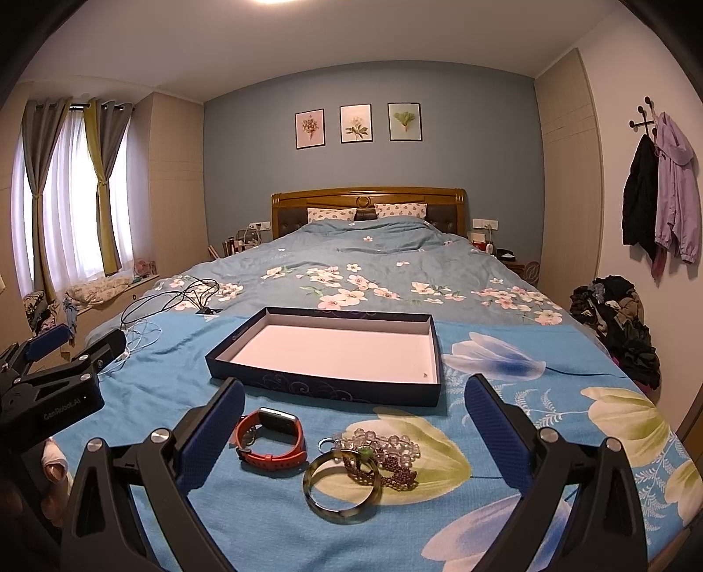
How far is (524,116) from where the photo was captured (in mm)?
1716

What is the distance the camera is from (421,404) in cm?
27.6

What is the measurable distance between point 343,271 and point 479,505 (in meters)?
0.953

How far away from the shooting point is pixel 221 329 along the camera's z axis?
0.465m

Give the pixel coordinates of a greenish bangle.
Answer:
(341, 486)

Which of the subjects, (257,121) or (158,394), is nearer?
(158,394)

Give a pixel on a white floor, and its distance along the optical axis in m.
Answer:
(334, 352), 0.394 m

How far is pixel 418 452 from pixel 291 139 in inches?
109.30

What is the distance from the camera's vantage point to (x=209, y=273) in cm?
124.8

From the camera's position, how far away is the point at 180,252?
242.0cm

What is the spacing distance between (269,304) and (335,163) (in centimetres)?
204.8

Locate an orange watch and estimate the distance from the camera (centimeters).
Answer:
(273,438), 23.7 centimeters

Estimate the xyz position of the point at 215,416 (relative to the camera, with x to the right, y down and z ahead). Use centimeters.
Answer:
(-4.8, 3.9, 8.0)

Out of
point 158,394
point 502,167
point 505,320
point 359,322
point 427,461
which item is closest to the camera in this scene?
point 427,461

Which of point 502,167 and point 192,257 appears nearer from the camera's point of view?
point 502,167

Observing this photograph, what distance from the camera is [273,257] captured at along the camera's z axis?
4.309 feet

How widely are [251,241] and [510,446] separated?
9.527 feet

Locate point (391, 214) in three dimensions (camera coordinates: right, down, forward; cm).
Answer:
(31.0, -73.9, 212.2)

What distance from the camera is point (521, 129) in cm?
178.0

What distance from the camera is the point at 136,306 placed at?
2.802 ft
